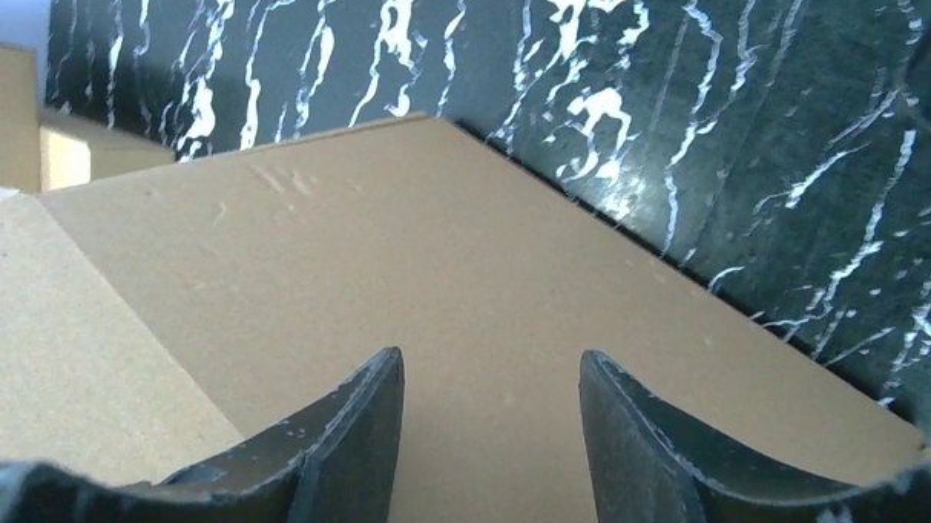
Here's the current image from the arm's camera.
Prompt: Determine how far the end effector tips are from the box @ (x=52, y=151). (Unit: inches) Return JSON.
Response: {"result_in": 17.2}

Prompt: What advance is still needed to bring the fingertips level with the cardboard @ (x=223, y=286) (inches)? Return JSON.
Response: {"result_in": 1.0}

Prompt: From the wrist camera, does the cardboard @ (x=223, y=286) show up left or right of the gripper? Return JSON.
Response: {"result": "left"}

